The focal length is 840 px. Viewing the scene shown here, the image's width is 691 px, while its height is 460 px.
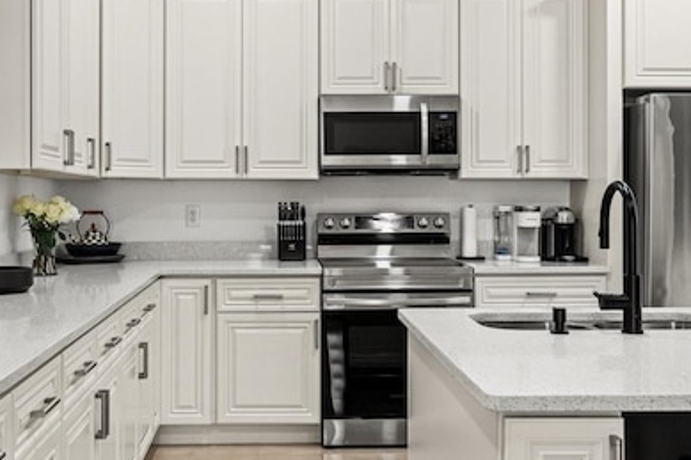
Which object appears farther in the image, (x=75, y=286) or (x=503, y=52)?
(x=503, y=52)

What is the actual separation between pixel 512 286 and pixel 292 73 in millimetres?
1594

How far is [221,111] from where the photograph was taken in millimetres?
4443

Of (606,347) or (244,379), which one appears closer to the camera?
(606,347)

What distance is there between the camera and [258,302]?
421cm

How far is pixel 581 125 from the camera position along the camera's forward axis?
4555mm

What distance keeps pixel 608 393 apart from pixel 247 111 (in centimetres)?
319

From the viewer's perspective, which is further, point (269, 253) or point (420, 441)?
point (269, 253)

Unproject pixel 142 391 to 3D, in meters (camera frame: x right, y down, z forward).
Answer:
(-0.85, 0.68, 3.53)

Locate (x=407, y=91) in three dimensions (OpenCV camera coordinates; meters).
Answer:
(0.33, -0.75, 4.54)

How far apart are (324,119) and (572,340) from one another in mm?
2546

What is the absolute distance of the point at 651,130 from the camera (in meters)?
4.09

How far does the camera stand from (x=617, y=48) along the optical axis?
14.1 ft

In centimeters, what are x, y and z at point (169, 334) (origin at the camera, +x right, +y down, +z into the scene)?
(-87, 51, 414)

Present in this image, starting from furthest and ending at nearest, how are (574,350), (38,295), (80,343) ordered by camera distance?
1. (38,295)
2. (80,343)
3. (574,350)

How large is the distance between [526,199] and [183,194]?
1.98 meters

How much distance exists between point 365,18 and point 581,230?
1.67 metres

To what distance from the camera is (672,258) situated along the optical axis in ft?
13.5

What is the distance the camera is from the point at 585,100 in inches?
179

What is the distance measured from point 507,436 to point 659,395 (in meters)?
0.28

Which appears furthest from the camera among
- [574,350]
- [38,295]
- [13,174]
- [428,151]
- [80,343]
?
[428,151]

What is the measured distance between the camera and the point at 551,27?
14.9 ft

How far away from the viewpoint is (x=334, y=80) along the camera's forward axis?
4.48m
